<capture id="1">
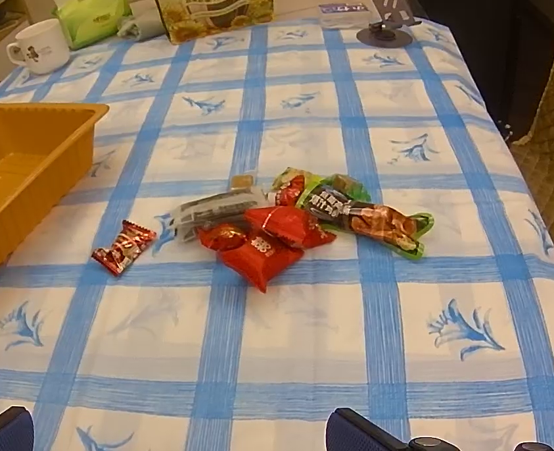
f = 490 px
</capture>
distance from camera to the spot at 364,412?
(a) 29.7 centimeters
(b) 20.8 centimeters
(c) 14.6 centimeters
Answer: a
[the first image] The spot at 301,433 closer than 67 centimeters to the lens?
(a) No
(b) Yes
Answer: b
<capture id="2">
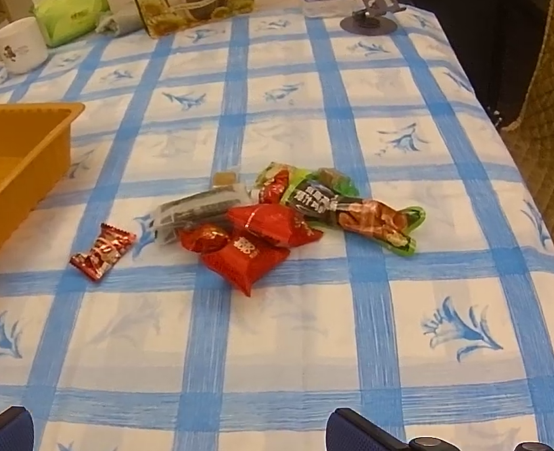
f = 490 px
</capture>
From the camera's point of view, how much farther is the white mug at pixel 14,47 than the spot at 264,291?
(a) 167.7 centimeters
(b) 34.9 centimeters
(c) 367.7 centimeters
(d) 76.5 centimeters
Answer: b
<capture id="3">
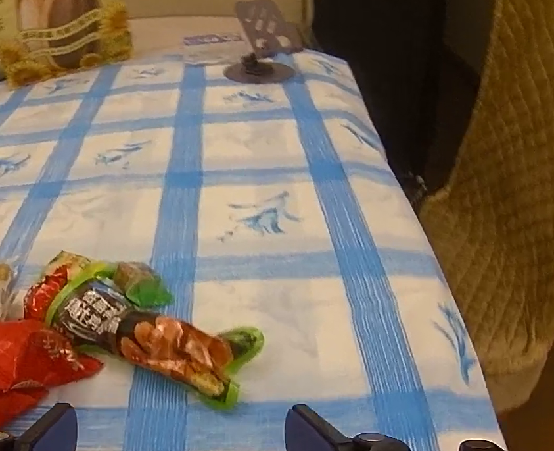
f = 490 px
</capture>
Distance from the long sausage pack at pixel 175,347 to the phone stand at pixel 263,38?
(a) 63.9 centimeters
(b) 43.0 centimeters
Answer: b
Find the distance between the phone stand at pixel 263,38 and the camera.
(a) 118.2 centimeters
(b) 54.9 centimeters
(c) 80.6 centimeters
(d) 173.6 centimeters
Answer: b
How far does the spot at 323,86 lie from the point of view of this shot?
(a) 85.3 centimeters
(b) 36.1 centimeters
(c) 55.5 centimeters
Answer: c
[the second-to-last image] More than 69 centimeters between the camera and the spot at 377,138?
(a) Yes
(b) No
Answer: b
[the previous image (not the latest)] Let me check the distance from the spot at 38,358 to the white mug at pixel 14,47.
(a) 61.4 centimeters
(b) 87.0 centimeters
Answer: a
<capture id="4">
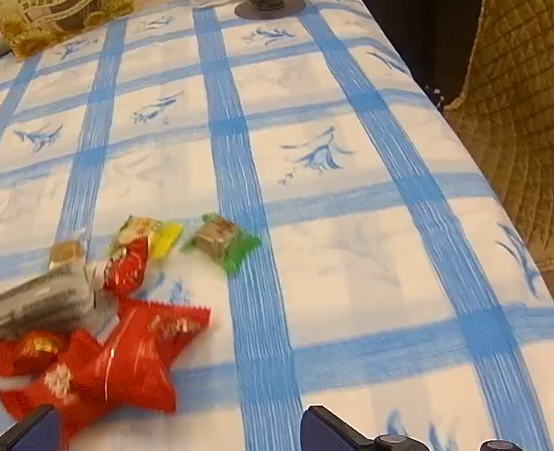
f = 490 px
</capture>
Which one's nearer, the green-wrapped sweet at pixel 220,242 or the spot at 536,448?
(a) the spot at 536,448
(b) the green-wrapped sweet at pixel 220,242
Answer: a
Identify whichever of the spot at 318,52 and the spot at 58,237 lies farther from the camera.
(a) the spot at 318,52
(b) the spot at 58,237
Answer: a
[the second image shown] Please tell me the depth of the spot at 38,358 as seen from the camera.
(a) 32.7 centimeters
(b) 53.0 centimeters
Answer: a
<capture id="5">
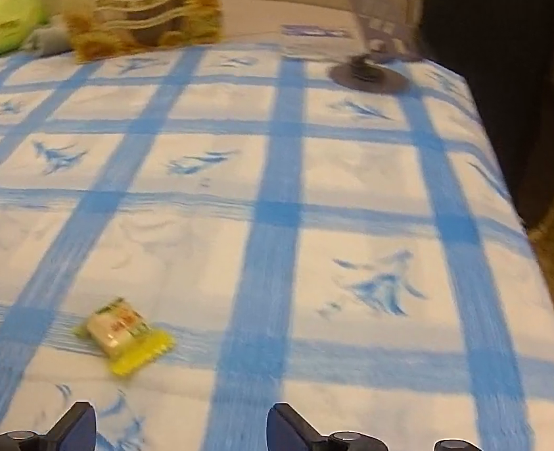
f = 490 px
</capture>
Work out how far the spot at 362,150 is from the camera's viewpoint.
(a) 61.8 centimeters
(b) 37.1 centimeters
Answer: b
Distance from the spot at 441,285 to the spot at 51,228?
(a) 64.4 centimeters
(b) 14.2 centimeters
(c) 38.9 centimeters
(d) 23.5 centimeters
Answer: d
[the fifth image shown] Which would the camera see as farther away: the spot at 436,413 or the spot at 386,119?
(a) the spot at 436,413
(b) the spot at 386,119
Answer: b
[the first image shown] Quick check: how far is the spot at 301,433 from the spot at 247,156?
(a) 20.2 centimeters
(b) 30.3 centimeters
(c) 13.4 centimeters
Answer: b
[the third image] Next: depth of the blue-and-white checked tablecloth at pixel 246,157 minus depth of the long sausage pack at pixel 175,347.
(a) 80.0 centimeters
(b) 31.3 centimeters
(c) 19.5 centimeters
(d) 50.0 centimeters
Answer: c
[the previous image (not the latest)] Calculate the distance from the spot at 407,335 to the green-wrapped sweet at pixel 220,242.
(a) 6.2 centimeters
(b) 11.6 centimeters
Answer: b
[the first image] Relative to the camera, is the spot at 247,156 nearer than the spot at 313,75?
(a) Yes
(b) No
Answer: a
